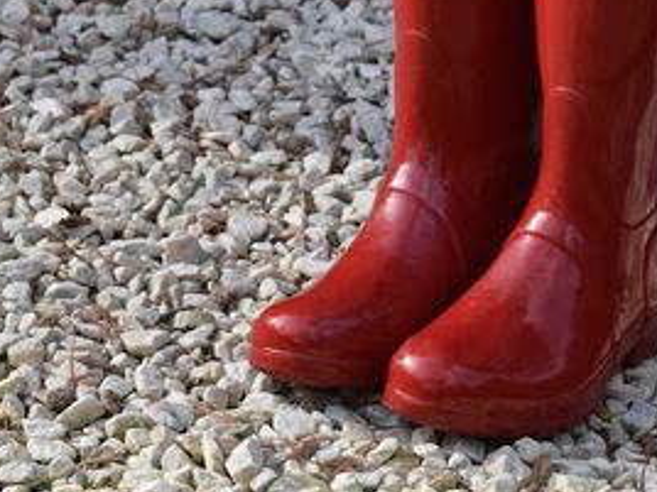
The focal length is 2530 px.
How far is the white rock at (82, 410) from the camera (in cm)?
207.8
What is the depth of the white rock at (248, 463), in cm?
196.9
